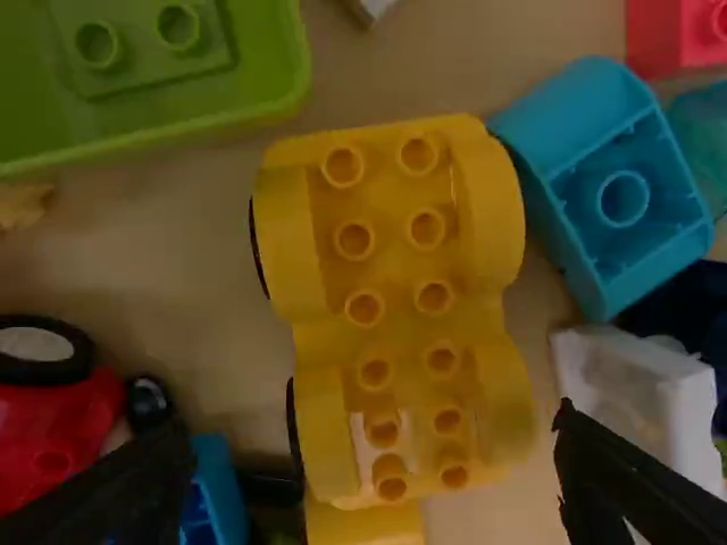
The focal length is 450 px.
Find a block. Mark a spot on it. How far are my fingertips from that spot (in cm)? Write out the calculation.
Where the fingertips would meet: at (375, 437), depth: about 9.5 cm
Block: at (617, 209), depth: about 11.2 cm
Ahead = object depth - fingertip depth = 11.2 - 9.5 = 1.7 cm
Right of the fingertips: about 6.2 cm
Down from the fingertips: about -5.2 cm
Total distance = sqrt(ahead^2 + right^2 + down^2) = sqrt(1.7^2 + 6.2^2 + (-5.2)^2) = 8.3 cm
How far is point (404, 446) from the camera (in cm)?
11.4
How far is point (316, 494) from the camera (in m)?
0.11
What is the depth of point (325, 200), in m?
0.10
